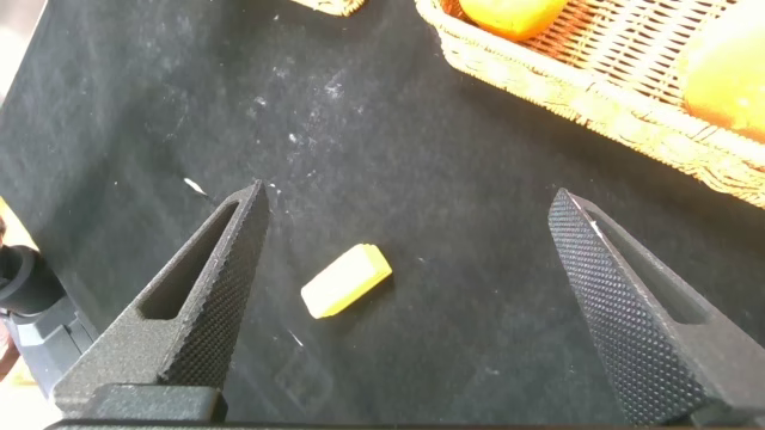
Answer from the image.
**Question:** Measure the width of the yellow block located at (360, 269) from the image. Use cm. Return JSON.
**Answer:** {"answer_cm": 3}

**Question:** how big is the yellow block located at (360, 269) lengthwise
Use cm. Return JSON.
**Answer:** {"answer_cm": 7}

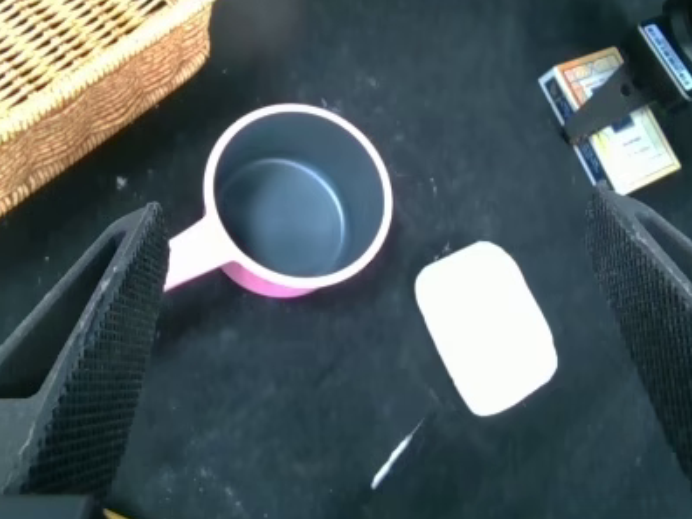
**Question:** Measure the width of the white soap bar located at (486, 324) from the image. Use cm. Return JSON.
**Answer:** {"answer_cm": 6}

